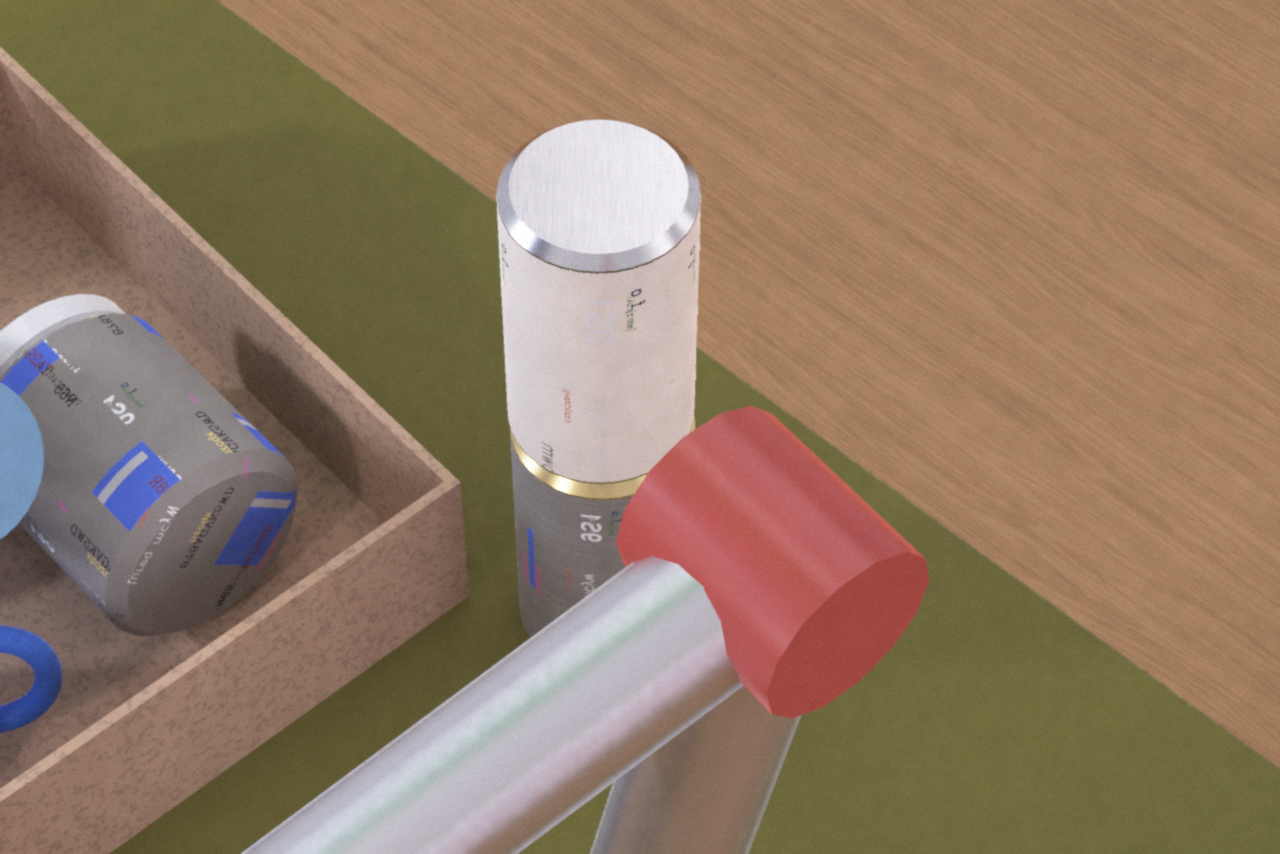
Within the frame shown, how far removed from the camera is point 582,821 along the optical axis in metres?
1.077

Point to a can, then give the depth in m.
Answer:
(599, 297), 0.934 m

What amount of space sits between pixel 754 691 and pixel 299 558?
18.41 inches

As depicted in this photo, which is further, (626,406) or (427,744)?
(626,406)

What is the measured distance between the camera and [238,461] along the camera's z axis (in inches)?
42.20

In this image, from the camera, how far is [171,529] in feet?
3.487

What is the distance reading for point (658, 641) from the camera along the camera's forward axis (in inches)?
27.60

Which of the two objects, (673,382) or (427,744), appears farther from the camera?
(673,382)

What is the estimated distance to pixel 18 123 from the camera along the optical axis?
4.055 feet

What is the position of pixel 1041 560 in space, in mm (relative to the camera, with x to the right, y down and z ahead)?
(269, 89, 1955)

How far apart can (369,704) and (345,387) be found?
0.396ft

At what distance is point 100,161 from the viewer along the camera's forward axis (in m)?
1.181

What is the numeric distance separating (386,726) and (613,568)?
4.56 inches

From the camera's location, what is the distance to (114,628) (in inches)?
44.26

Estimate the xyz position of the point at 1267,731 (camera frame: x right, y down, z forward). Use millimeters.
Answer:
(403, 196, 1875)

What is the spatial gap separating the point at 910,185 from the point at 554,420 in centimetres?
120.2

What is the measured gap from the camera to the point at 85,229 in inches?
49.00

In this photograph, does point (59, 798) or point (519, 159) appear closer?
point (519, 159)
